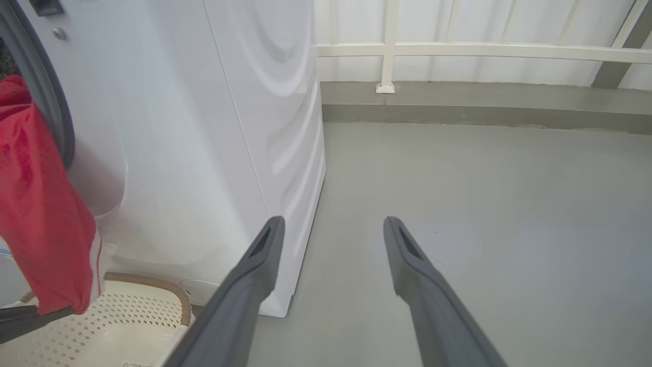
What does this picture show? A gripper is seen over a grey floor beside a white washing machine, with a red cloth hanging above a cream basket and a white railing in the background.
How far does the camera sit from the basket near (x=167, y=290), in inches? ~12.9 inches
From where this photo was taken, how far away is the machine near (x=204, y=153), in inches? ~7.5 inches
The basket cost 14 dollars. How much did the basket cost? The basket cost 14 dollars.
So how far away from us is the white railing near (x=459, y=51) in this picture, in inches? ~33.3 inches
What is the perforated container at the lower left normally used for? It is normally used for holding or carrying things such as laundry.
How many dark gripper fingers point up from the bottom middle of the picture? There are two gripper fingers.
